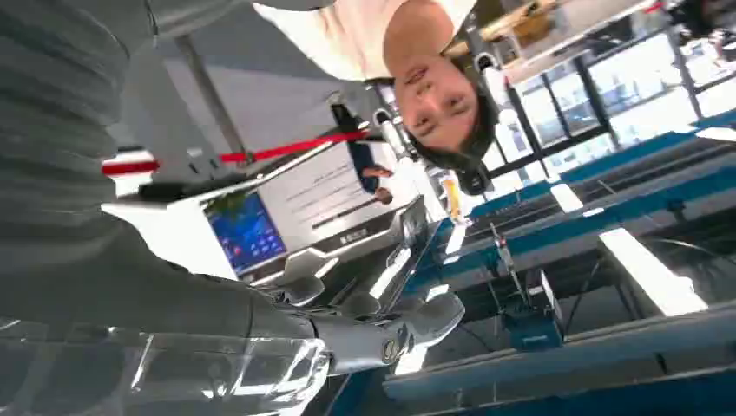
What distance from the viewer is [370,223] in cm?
778.9

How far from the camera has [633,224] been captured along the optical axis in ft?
12.36

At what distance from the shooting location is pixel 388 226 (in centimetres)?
769.0

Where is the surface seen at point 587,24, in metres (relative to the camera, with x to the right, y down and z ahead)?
(1.374, -1.178, 2.338)

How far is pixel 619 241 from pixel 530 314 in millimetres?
1616

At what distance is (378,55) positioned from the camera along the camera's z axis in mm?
801

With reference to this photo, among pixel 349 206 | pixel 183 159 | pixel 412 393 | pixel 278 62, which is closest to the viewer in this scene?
pixel 183 159

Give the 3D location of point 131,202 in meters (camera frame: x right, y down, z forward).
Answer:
(-0.817, -0.031, 1.281)

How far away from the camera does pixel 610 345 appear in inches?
77.76

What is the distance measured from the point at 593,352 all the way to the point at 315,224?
256.77 inches

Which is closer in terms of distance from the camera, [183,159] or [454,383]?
[183,159]

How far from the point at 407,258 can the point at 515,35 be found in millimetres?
3171

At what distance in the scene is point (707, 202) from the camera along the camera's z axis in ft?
11.80

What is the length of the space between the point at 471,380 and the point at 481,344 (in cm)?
97.1

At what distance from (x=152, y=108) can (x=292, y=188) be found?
6734 mm

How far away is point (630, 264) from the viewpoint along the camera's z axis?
8.776 ft

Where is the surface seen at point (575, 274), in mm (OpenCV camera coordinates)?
(1873, 572, 3375)

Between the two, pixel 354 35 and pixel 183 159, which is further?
pixel 183 159

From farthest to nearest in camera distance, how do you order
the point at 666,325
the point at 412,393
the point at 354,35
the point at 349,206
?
the point at 349,206, the point at 412,393, the point at 666,325, the point at 354,35

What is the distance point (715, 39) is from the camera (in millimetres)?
3210

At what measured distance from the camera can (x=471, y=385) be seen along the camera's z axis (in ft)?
7.52

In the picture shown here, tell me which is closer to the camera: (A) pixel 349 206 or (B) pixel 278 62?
(B) pixel 278 62

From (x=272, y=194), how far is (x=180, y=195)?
22.794 ft
